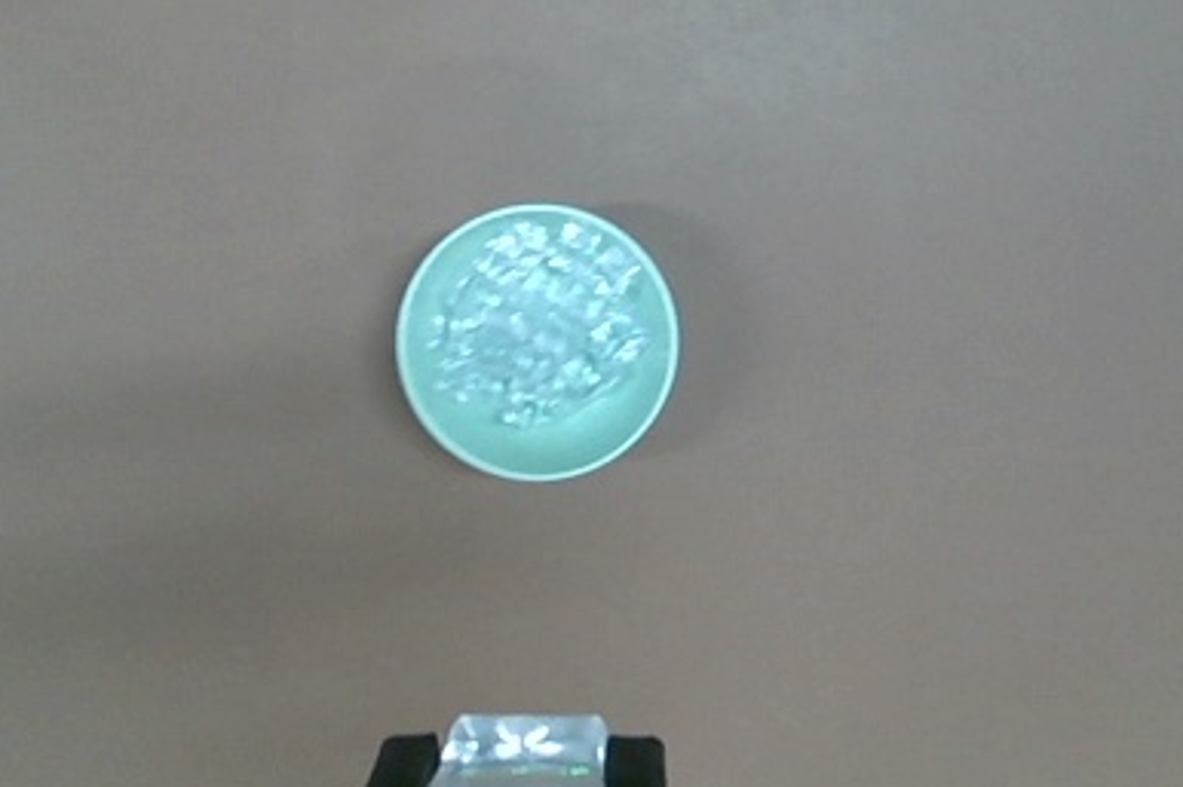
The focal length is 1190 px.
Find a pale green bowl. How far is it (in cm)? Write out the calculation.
Pixel: (568, 448)
Opposite edges: (396, 341), (675, 341)
Span in pixels = 675 - 396 = 279 px
Real span ~ 13.6 cm
Depth = focal length * real span / span in pixels = 1190 * 13.6 / 279 = 58.0 cm
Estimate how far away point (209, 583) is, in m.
0.642
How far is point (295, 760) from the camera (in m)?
0.661
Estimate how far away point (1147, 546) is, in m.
0.651
